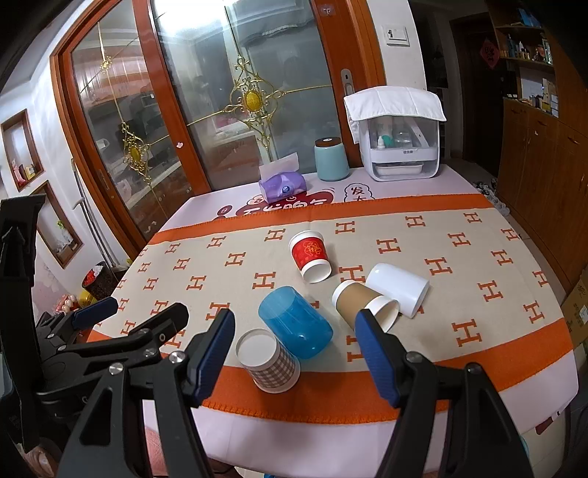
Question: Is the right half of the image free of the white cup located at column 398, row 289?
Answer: no

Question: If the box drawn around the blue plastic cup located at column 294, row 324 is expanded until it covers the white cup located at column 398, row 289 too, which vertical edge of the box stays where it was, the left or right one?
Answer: left

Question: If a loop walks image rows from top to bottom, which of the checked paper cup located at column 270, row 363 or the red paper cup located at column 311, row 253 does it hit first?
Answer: the red paper cup

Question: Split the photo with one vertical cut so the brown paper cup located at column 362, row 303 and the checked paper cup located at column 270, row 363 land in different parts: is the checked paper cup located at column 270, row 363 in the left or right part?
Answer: left

